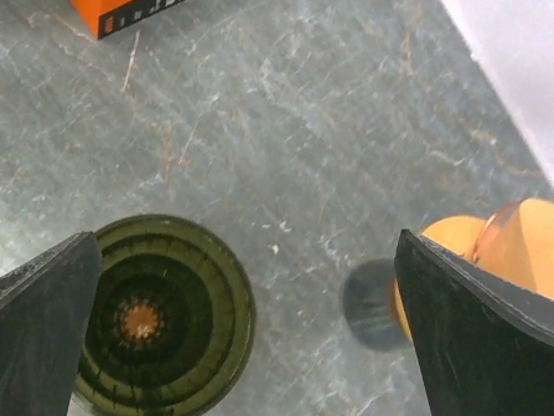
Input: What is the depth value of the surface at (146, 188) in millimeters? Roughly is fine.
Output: The surface at (146, 188) is at a depth of 491 mm.
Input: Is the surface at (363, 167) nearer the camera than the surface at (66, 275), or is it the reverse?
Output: The nearer to the camera, of the surface at (363, 167) and the surface at (66, 275), is the surface at (66, 275).
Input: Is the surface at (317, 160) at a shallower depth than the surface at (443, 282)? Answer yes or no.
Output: no
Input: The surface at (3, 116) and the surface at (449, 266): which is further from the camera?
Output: Out of the surface at (3, 116) and the surface at (449, 266), the one further from the camera is the surface at (3, 116).
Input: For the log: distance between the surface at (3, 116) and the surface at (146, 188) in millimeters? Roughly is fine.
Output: Measured point to point, the surface at (3, 116) and the surface at (146, 188) are 142 mm apart.
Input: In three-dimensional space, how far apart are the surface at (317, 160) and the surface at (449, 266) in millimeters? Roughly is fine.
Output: A straight line from the surface at (317, 160) to the surface at (449, 266) would be 445 mm long.
